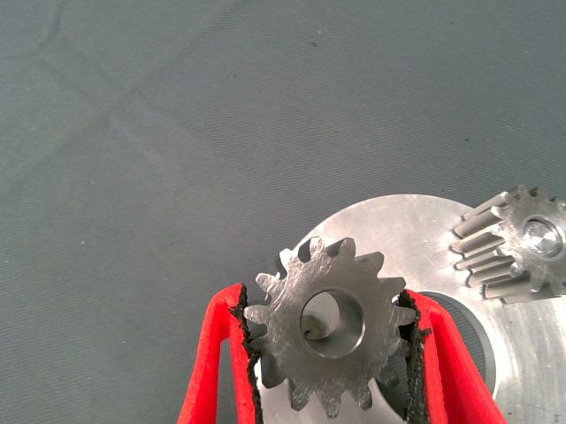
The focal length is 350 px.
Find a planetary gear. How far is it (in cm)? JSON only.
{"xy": [327, 364], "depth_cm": 7.9}
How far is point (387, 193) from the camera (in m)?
0.16
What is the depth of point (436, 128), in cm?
17.6
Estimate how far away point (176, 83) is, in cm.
16.9
